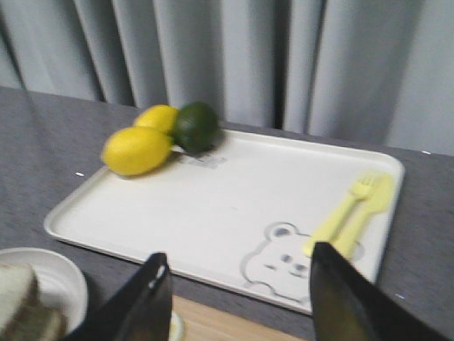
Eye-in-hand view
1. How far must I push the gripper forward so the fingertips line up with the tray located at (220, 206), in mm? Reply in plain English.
Only counting the approach direction, the tray located at (220, 206) is forward of the fingertip plane by 366 millimeters.
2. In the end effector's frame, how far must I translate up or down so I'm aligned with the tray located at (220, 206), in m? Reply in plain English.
The up/down offset of the tray located at (220, 206) from the tool axis, in gripper coordinates, is 0.160 meters down.
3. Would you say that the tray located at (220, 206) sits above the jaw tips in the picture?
Yes.
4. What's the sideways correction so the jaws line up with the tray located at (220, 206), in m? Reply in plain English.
The side offset from the fingertips to the tray located at (220, 206) works out to 0.023 meters left.
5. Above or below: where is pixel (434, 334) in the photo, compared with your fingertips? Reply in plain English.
Pixel (434, 334) appears below the fingertips in the photo.
